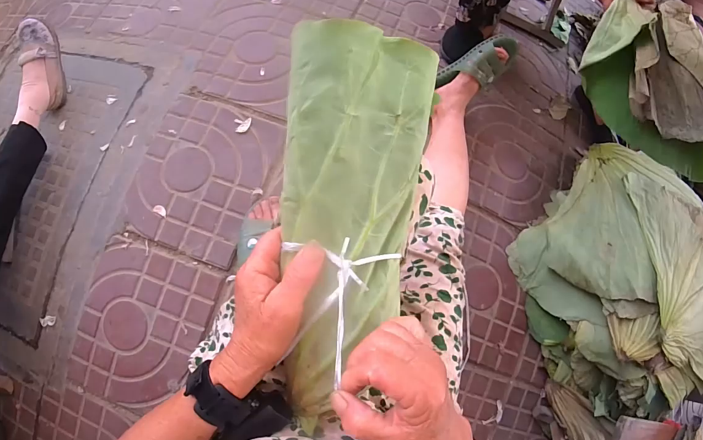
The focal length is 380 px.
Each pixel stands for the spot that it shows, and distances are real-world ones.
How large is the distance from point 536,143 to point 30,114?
3.856 ft

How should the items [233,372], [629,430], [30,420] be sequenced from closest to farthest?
1. [233,372]
2. [629,430]
3. [30,420]

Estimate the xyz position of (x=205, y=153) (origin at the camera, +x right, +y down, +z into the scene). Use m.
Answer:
(-0.274, -0.137, 0.684)

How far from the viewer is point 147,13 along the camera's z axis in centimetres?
73.8

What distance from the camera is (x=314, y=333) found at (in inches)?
11.61

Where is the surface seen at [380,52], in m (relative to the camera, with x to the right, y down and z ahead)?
(0.024, -0.134, 0.279)

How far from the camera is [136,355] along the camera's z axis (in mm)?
576

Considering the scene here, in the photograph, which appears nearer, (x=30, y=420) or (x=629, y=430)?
(x=629, y=430)

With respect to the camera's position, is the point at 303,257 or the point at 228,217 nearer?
the point at 303,257

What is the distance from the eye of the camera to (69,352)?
0.551 meters

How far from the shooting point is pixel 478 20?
31.84 inches

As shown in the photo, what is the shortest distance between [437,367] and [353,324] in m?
0.079

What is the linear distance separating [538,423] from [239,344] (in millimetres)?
806

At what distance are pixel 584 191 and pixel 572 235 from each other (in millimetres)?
118

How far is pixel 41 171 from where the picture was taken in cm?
62.1

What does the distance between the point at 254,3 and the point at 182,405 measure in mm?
881

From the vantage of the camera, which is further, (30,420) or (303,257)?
(30,420)

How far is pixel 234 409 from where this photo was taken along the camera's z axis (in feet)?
0.909

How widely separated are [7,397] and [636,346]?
4.281 feet

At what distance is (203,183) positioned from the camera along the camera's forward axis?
674 mm

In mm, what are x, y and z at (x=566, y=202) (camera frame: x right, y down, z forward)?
(487, -61, 766)

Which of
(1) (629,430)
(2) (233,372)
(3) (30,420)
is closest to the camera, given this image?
(2) (233,372)

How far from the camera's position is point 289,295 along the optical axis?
0.907 feet
